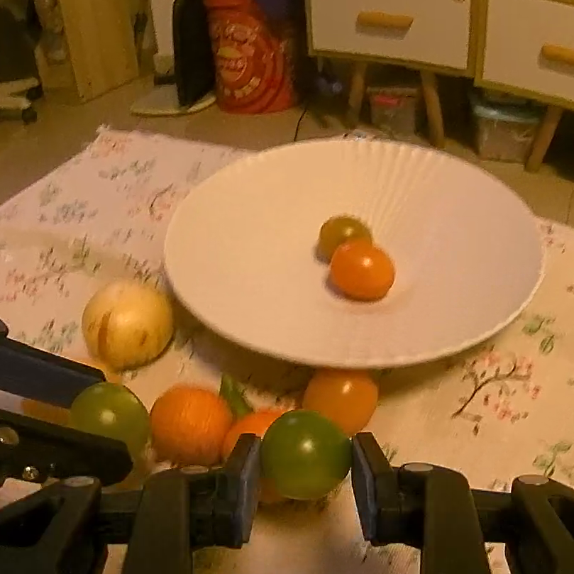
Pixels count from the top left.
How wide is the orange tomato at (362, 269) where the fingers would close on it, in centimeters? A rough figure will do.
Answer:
~4 centimeters
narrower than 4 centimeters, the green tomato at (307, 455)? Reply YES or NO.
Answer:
YES
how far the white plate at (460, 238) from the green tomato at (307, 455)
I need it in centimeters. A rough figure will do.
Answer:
~21 centimeters
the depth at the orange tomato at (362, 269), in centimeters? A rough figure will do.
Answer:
~28 centimeters
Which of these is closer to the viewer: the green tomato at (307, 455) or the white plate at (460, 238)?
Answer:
the green tomato
